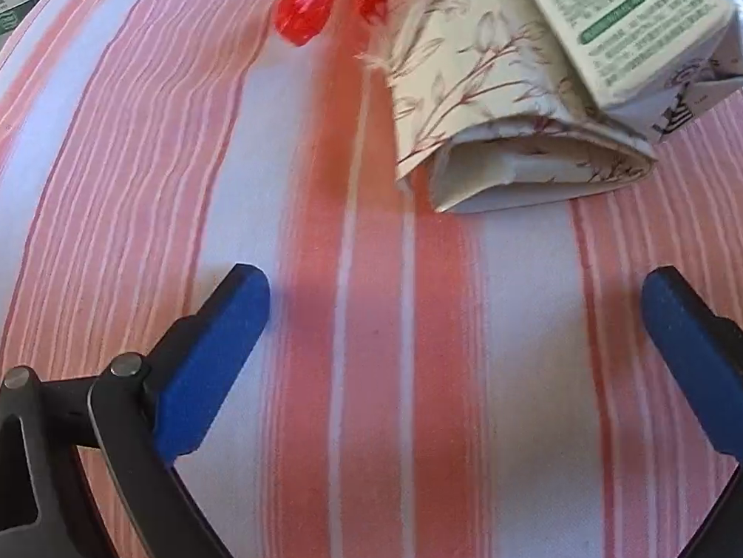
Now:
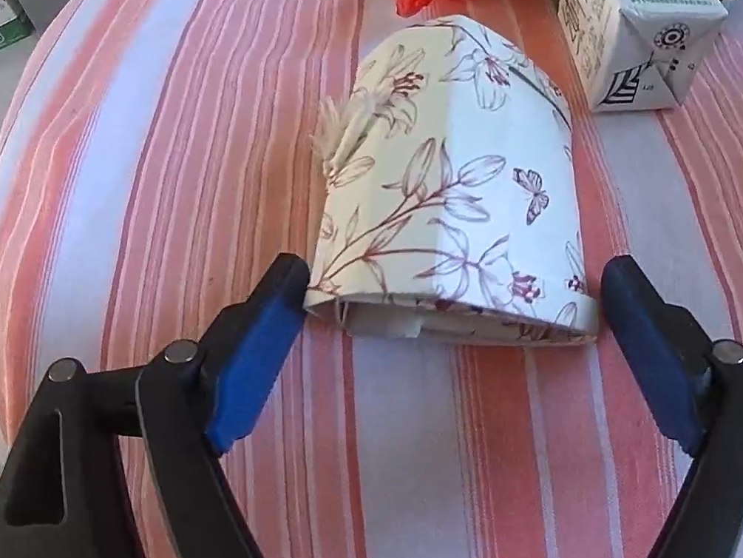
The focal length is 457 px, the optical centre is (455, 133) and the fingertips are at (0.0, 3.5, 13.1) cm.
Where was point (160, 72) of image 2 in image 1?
[76, 95]
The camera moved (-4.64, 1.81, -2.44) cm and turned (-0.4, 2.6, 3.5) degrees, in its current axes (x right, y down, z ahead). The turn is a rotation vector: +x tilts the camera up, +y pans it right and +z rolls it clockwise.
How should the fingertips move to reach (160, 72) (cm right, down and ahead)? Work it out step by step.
Match in image 1: (76, 95)
Lens distortion: too large to triangulate
Depth ≈ 16.7 cm
Right of the camera ≈ -12.8 cm
Down from the camera ≈ -2.6 cm
Offset = (right, down, depth) - fingertips = (-12.8, -2.6, 16.7) - (0.0, 3.5, 13.1) = (-12.8, -6.1, 3.6) cm
Would the fingertips close on that exact spot? no
